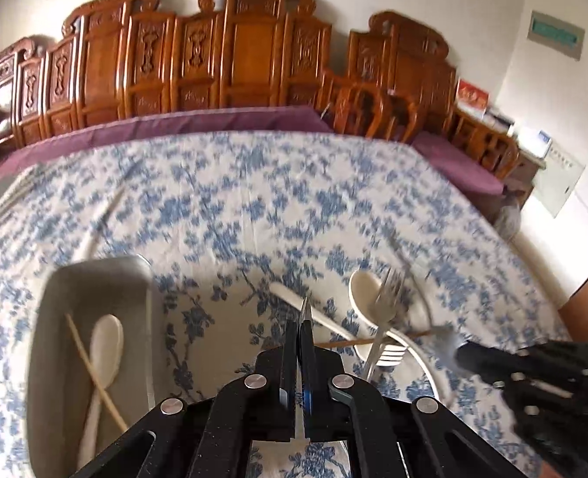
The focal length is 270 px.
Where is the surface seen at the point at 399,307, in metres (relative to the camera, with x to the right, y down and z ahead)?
(0.120, 0.076, 0.280)

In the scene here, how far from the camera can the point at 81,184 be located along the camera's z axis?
0.377 metres

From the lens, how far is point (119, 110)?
36.78 inches

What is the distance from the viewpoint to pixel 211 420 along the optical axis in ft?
0.186

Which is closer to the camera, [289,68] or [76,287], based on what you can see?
[76,287]

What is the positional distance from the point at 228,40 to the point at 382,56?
74.9cm

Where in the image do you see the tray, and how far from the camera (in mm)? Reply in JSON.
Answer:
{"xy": [94, 270], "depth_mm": 206}

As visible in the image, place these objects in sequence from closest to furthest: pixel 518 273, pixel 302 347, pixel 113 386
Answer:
pixel 302 347 < pixel 113 386 < pixel 518 273

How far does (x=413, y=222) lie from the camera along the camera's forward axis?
1.346 ft

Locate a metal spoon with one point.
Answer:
[304, 309]

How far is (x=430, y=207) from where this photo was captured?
18.12 inches

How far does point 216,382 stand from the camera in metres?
0.197

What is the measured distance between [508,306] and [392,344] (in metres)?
0.240

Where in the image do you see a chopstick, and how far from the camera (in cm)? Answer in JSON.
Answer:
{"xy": [83, 354], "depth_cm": 17.1}

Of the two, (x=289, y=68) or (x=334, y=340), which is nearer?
(x=334, y=340)

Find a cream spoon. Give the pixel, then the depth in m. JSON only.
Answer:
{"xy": [105, 340], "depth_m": 0.182}

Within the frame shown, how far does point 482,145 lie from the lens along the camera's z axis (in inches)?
42.91

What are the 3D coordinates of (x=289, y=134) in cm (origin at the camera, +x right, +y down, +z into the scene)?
(-1.1, -24.5, 60.0)

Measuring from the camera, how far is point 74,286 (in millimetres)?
202

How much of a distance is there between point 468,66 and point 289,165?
1631mm

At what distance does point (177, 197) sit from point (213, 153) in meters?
0.155
